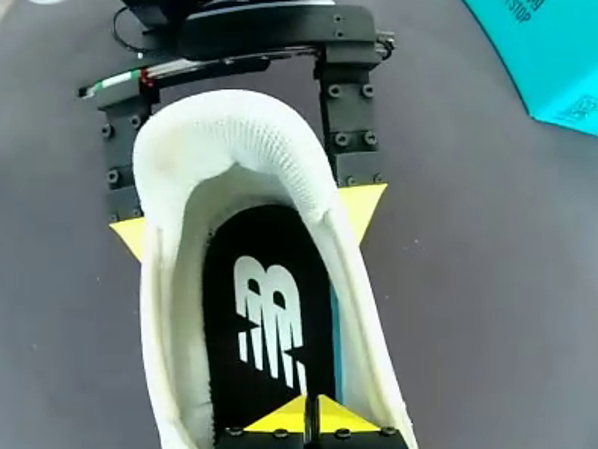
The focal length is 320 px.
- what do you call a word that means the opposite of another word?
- it's called an antonym.
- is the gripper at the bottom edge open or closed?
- it looks closed
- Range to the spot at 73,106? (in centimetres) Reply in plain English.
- Looking through the camera, the spot at 73,106 is about 19.8 centimetres away.
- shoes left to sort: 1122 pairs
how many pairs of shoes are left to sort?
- 1122 pairs
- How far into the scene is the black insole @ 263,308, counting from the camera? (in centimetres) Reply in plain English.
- Relative to the camera, the black insole @ 263,308 sits at a depth of 12.2 centimetres.
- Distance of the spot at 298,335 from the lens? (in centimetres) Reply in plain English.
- The distance between the lens and the spot at 298,335 is 11.9 centimetres.
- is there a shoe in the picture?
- yes, there's a shoe in the middle of the view.
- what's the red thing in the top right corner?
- it's teal, not red
